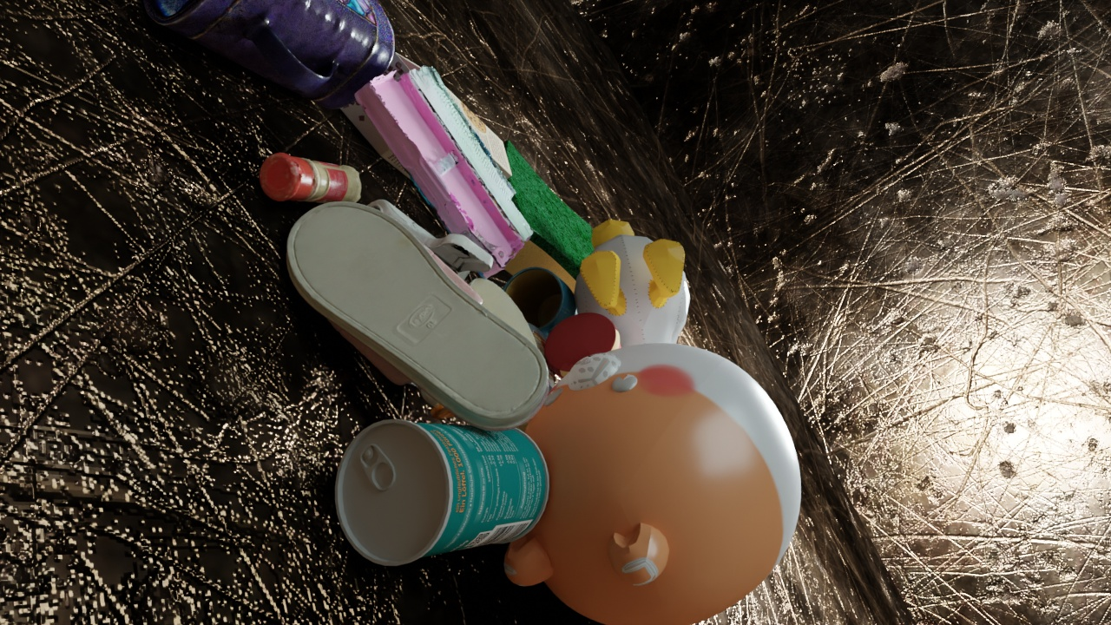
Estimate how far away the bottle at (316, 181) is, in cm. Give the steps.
Edges: (259, 176), (360, 179)
Actual size ~ 9.4 cm
Size in the image = sqrt((360 - 259)**2 + (179 - 176)**2) = 101 px
Focal length ~ 800 px
Distance = focal length * actual size / size in the image = 800 * 9.4 / 101 = 74.5 cm
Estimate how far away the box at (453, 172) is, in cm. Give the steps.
Edges: (383, 74), (510, 260)
Actual size ~ 24.6 cm
Size in the image = sqrt((510 - 383)**2 + (260 - 74)**2) = 225 px
Distance = focal length * actual size / size in the image = 800 * 24.6 / 225 = 87.5 cm
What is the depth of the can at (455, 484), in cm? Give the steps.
Edges: (335, 492), (548, 492)
Actual size ~ 16.4 cm
Size in the image = 548 - 335 = 213 px
Distance = focal length * actual size / size in the image = 800 * 16.4 / 213 = 61.6 cm
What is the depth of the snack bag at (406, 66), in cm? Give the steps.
Edges: (391, 65), (511, 174)
Actual size ~ 19.8 cm
Size in the image = sqrt((511 - 391)**2 + (174 - 65)**2) = 162 px
Distance = focal length * actual size / size in the image = 800 * 19.8 / 162 = 97.8 cm
